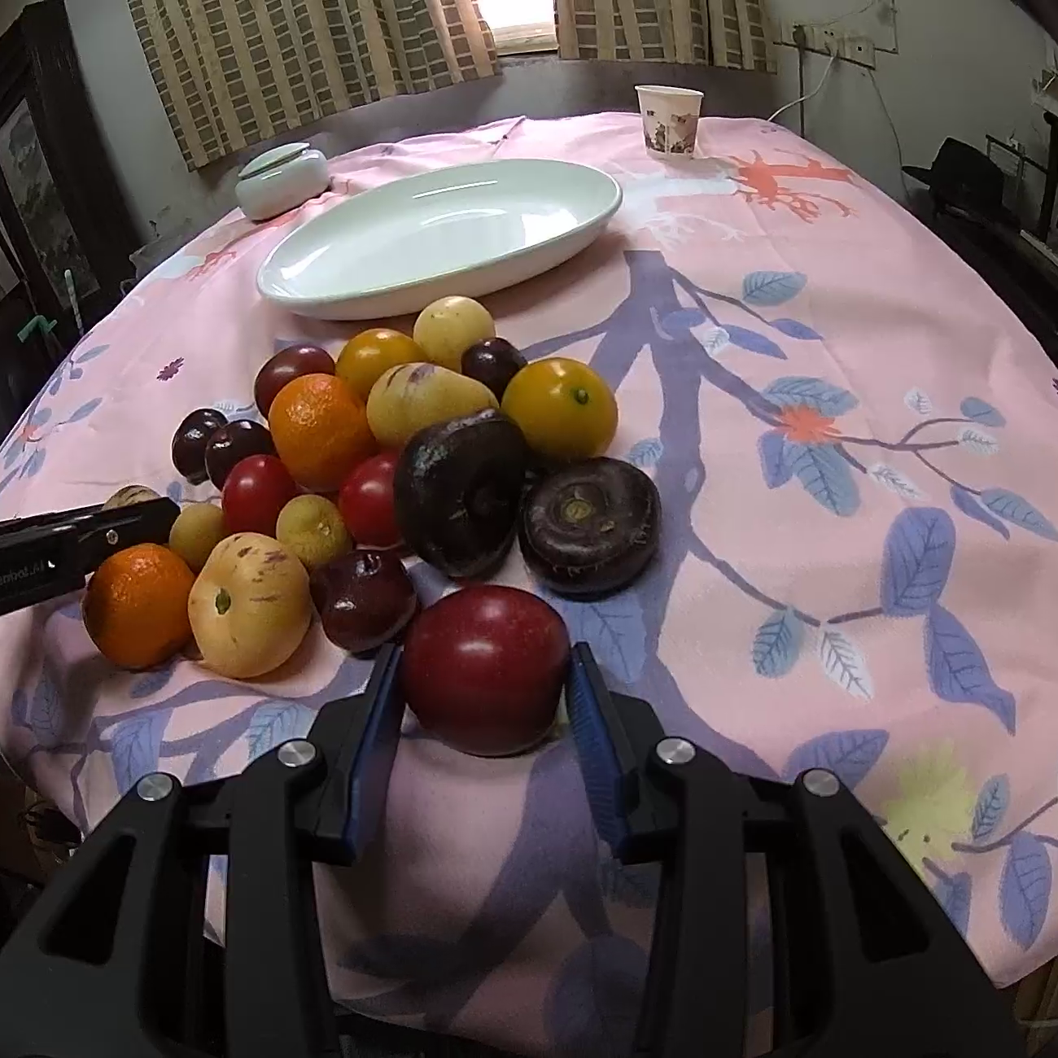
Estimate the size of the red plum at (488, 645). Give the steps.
Real size: about 3.8 cm
Opposite edges: (462, 751), (503, 586)
Size in the image = sqrt((503 - 462)^2 + (751 - 586)^2) = 170 px
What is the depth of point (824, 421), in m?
0.159
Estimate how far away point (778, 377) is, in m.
0.179
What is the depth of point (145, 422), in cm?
26.9
